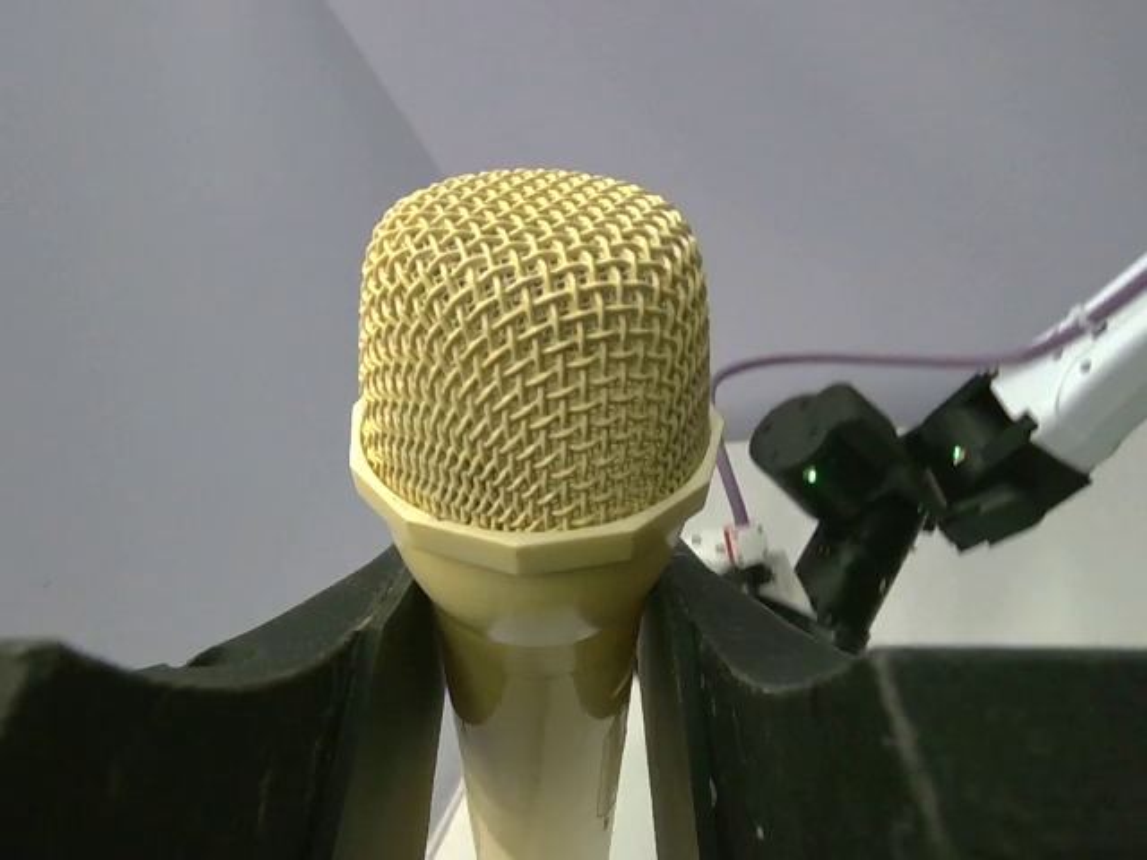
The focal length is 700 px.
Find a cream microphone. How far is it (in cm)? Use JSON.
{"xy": [534, 434], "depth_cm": 7.9}
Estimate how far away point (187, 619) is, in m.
0.617
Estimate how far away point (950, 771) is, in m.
0.031
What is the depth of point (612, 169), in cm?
81.8
